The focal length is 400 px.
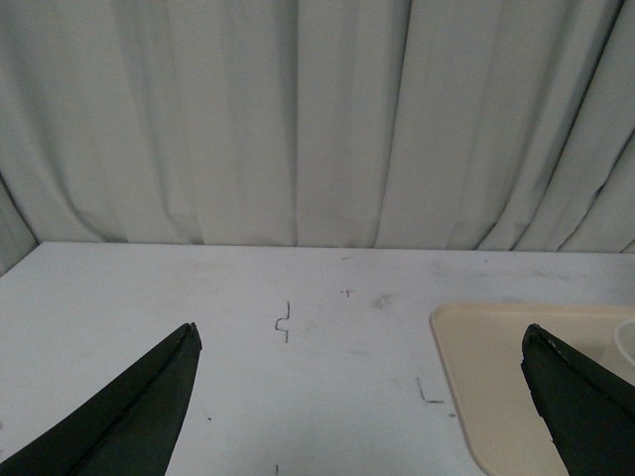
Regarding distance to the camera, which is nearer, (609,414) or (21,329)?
(609,414)

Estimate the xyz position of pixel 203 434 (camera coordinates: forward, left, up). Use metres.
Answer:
(0.349, 0.101, -0.169)

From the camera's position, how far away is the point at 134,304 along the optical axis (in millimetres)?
502

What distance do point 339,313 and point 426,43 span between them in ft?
1.065

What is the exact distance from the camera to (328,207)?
56.5cm

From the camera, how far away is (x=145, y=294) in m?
0.520

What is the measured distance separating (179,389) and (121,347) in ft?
1.334

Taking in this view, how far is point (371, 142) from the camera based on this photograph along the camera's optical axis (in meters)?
0.499

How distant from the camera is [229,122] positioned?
48.3cm

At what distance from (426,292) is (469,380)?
0.496 feet

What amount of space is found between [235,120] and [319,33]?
0.141 m

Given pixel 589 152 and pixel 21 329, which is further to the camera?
pixel 589 152

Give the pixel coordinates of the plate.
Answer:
[496, 382]

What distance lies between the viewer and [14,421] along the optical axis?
1.167 ft

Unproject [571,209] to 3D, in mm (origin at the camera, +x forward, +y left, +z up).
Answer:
(564, -364, 49)

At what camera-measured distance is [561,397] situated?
85 millimetres

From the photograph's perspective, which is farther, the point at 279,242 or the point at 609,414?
the point at 279,242

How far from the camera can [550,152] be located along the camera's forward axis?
0.514 m
